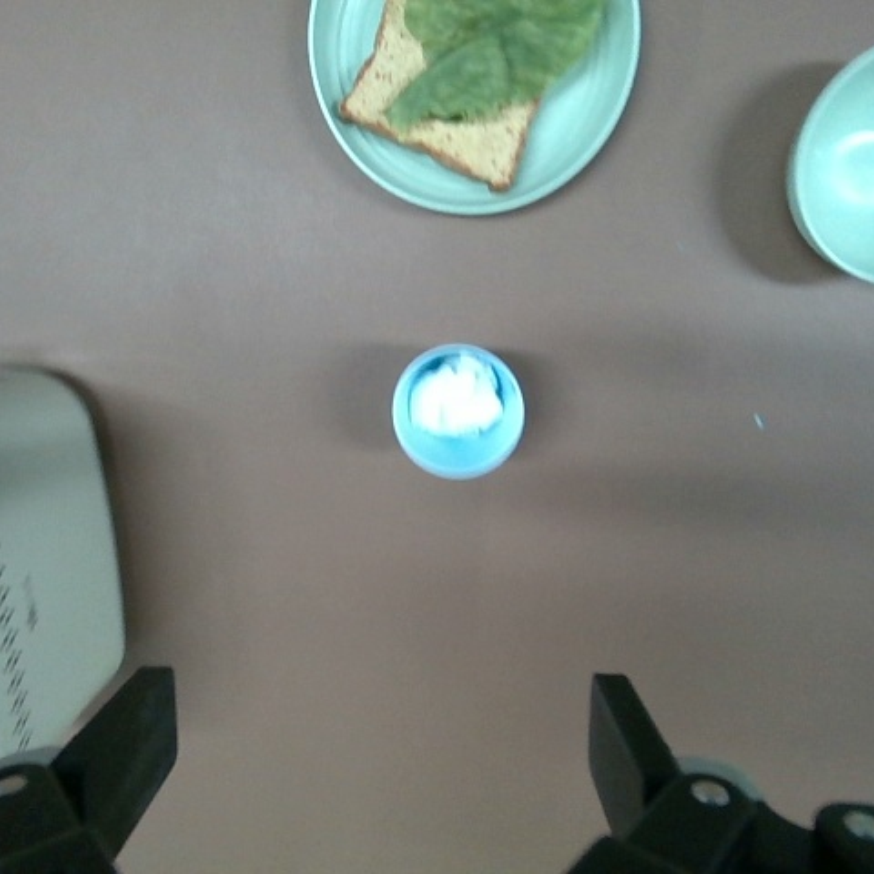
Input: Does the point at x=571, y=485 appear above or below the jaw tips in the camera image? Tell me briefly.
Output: The point at x=571, y=485 appears above the jaw tips in the camera image.
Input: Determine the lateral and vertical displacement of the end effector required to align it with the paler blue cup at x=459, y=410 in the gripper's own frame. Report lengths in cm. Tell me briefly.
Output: 3.0 cm to the right and 5.8 cm up.
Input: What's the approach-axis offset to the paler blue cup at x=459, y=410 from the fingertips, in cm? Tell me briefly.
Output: 30.3 cm forward.
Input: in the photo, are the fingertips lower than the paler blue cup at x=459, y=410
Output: Yes.
